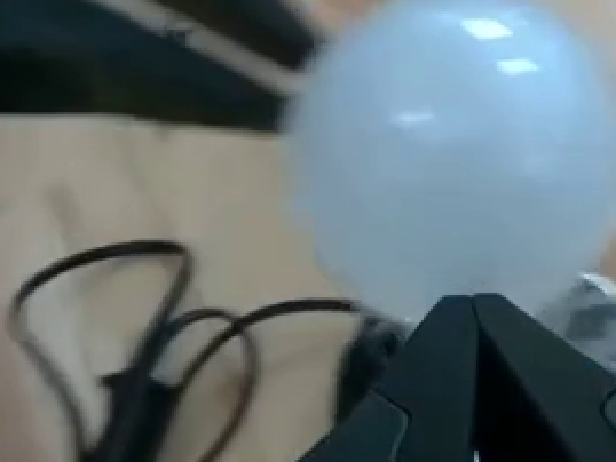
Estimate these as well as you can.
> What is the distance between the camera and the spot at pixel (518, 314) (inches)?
The spot at pixel (518, 314) sits about 3.7 inches away.
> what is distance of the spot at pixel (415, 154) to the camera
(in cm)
I'd say 11.3 centimetres.
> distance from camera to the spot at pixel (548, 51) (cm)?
It's 11.6 centimetres away.
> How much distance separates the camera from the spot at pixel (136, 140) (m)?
Approximately 0.339 metres.
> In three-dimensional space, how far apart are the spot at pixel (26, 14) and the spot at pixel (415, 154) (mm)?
About 65 millimetres.
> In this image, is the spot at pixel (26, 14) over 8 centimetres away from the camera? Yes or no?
Yes.
